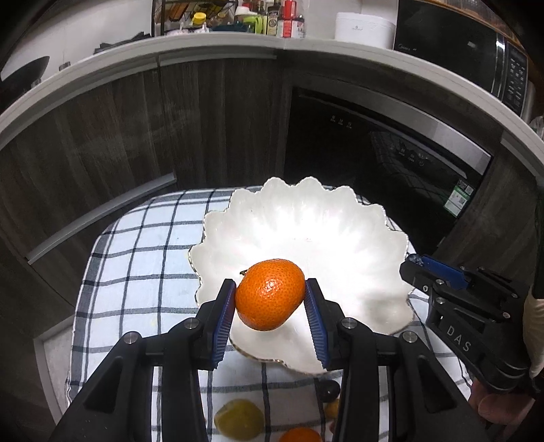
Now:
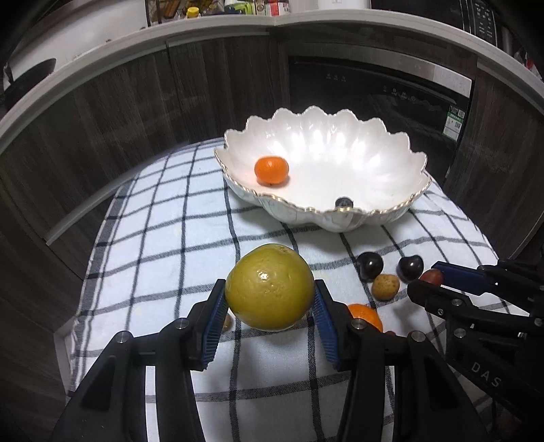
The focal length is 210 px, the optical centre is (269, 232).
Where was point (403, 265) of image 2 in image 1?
hidden
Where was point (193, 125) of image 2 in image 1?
[181, 156]
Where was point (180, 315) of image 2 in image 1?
hidden
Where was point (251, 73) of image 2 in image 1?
[250, 102]
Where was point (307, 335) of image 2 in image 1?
[266, 433]
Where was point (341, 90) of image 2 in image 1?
[344, 136]
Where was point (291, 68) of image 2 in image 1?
[294, 100]
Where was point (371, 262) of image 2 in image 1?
[328, 387]
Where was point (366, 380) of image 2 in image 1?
on the gripper
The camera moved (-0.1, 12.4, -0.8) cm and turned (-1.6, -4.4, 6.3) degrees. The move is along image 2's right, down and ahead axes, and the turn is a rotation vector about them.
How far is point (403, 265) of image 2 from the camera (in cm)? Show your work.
In image 1: hidden, so can't triangulate
Depth: about 17.5 cm
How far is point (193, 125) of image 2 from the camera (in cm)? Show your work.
In image 1: (181, 156)
Lens distortion: too large to triangulate
Depth: about 55.2 cm
